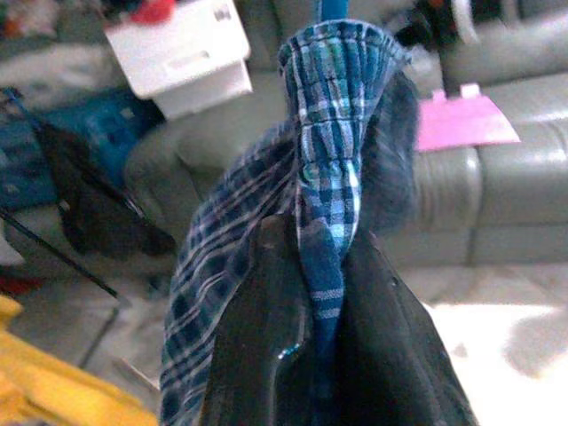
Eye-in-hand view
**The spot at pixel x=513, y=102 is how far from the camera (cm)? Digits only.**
97.3

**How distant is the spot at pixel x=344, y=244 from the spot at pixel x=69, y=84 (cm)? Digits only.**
120.6

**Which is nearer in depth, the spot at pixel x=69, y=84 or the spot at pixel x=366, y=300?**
spot at pixel x=366, y=300

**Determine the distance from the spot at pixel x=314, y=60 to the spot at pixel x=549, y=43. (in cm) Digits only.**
130.1

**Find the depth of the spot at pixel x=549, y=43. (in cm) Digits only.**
102.9

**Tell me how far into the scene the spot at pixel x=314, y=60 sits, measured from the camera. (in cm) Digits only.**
7.6

